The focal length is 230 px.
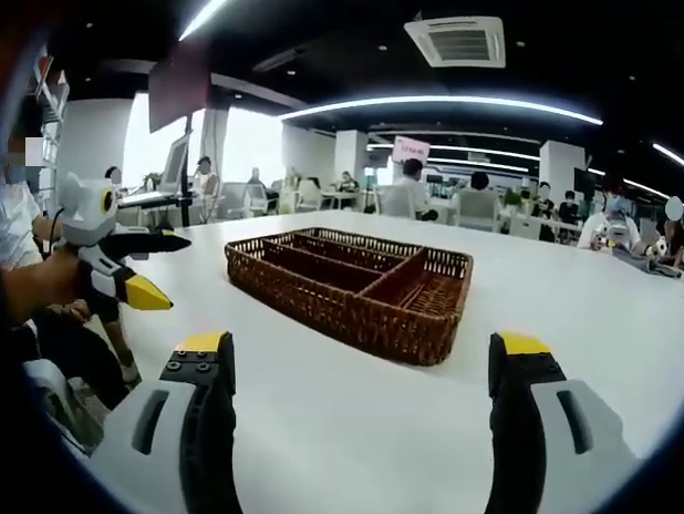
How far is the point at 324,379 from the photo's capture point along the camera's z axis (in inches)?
7.07

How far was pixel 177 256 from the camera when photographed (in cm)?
42.3

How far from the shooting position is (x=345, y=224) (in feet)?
3.031

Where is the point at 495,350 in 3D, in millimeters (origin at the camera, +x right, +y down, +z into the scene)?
(72, 47, 89)

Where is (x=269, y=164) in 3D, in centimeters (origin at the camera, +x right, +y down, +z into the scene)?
(-140.8, -173.5, 409.8)

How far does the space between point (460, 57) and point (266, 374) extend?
2696mm

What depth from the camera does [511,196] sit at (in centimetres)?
227.8

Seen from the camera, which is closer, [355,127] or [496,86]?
[496,86]

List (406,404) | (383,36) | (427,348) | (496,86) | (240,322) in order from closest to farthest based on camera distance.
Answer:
(406,404) → (427,348) → (240,322) → (383,36) → (496,86)

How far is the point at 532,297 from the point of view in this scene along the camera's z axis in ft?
1.022

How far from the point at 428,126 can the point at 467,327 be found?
4.870 metres

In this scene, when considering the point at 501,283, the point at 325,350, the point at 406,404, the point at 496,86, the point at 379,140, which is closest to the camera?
the point at 406,404

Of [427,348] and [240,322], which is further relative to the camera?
[240,322]

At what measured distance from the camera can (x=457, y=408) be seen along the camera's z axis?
0.140m

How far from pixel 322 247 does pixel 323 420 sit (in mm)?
328

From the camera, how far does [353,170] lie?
475.0cm

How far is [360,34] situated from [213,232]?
2632 mm

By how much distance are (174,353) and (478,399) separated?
0.687ft

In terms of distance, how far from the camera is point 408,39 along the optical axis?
1.631 meters

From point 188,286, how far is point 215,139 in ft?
12.550

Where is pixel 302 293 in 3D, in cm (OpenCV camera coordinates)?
(-4.3, 3.9, 25.1)

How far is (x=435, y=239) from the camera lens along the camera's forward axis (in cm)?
75.7

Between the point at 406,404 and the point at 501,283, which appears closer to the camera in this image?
the point at 406,404
